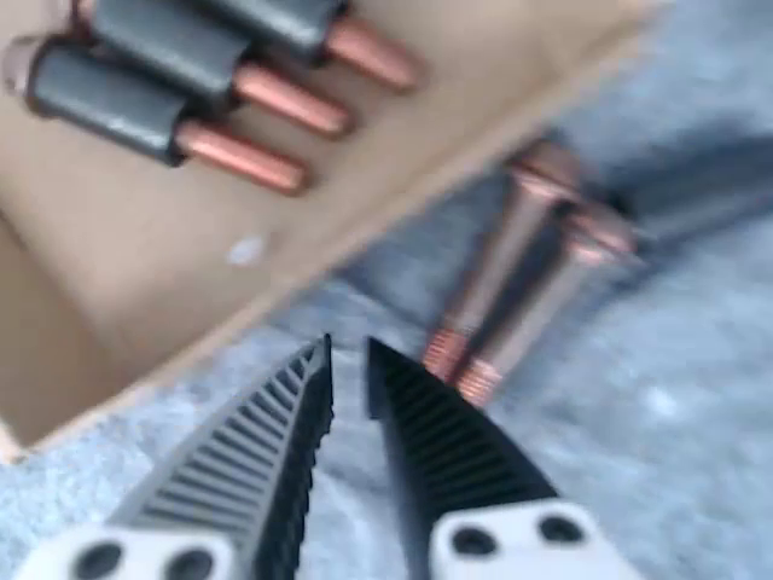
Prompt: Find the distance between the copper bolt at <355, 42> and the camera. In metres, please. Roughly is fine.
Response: I'd say 0.12 m.

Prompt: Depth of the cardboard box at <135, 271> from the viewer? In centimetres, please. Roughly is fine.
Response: 15 cm or so.

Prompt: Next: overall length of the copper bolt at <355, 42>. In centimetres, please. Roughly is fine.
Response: 2 cm or so.

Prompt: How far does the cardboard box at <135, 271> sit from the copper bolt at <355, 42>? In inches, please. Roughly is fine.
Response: About 3 in apart.

